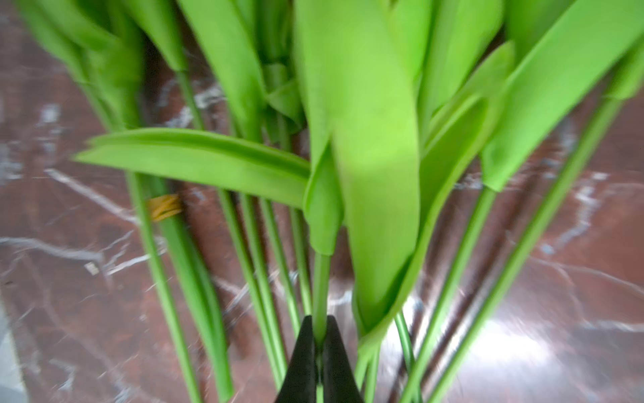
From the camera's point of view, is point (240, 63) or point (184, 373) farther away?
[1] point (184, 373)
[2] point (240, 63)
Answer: [1] point (184, 373)
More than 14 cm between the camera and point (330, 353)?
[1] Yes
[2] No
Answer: [2] No
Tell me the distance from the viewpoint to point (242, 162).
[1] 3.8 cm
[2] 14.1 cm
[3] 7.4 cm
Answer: [3] 7.4 cm
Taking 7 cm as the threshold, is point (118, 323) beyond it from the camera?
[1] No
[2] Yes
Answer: [2] Yes
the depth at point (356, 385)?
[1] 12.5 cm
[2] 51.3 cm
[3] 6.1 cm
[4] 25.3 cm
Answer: [3] 6.1 cm
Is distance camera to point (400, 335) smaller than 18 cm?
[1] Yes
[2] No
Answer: [1] Yes
